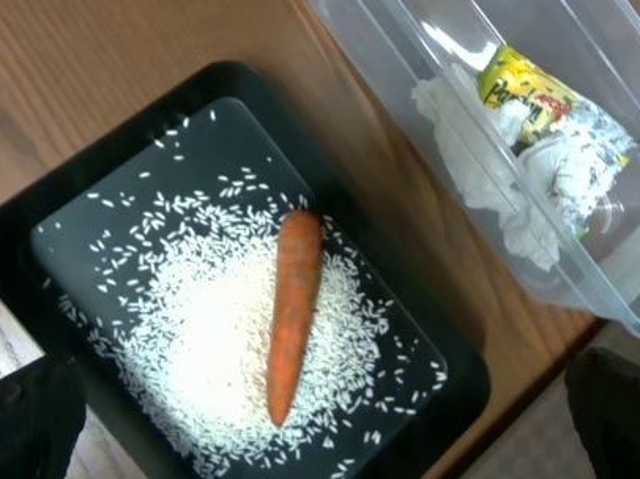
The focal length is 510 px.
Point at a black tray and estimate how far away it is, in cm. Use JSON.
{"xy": [29, 251], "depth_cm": 30.2}
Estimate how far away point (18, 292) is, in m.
0.291
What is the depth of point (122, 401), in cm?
30.2
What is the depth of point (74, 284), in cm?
30.5
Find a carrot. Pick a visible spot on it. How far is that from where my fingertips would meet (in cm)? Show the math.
Where the fingertips would meet: at (317, 377), depth ~ 9.5 cm
Carrot: at (298, 245), depth ~ 31.3 cm
Ahead = object depth - fingertip depth = 31.3 - 9.5 = 21.8 cm
Right of the fingertips ~ -1.3 cm
Down from the fingertips ~ -0.4 cm
Distance = sqrt(ahead**2 + right**2 + down**2) = sqrt(21.8**2 + (-1.3)**2 + (-0.4)**2) = 21.8 cm
